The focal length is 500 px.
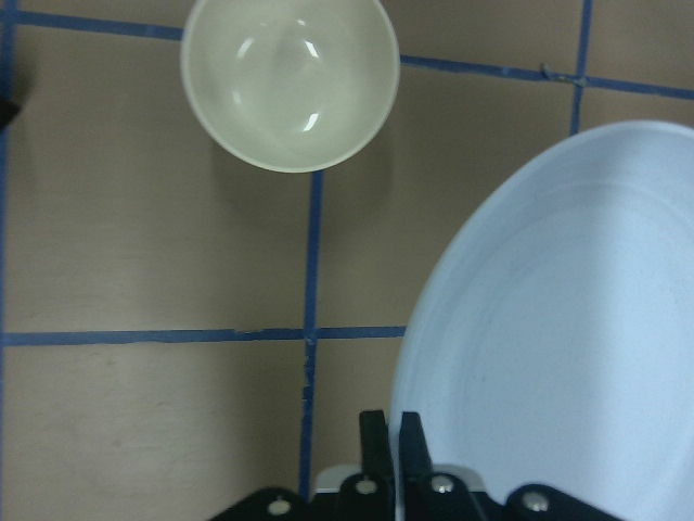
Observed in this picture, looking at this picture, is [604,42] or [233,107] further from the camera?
[604,42]

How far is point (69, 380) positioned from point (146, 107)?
0.199 m

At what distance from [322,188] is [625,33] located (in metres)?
0.313

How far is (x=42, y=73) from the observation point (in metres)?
0.331

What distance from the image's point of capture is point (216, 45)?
350 millimetres

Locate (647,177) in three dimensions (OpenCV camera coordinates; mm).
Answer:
(120, -33, 203)

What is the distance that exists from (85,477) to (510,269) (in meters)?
0.337

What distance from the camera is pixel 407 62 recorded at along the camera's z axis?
15.69 inches

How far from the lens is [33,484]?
1.154 feet

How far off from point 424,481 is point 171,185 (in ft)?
0.992

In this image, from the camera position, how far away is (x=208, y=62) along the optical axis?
348 mm

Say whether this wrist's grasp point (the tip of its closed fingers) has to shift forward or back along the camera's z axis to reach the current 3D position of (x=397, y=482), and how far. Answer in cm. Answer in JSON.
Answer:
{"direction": "back", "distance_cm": 2.5}

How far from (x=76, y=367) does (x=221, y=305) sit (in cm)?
10.8

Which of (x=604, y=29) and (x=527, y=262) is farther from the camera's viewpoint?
(x=604, y=29)

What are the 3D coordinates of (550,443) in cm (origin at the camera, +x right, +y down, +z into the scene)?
(8.6, 7.9, 21.6)

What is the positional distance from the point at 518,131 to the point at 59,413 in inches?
16.48

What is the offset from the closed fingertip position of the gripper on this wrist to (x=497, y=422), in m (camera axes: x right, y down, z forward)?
(0.050, 0.011, 0.052)

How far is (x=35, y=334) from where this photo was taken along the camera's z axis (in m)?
0.345

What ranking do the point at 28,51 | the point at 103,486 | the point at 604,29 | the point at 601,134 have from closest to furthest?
the point at 601,134, the point at 28,51, the point at 103,486, the point at 604,29

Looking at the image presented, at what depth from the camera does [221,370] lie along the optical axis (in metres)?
0.380

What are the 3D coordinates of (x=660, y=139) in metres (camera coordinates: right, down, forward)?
(0.120, -0.047, 0.194)

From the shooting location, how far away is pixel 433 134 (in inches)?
16.09

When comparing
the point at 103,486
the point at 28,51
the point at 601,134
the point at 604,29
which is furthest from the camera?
the point at 604,29

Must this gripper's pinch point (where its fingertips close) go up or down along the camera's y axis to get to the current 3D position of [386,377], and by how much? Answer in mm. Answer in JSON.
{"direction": "down", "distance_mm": 39}

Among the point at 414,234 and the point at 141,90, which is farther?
the point at 414,234

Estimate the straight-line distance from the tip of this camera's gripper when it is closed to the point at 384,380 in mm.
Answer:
259

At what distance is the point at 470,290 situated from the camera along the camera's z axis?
0.664 feet
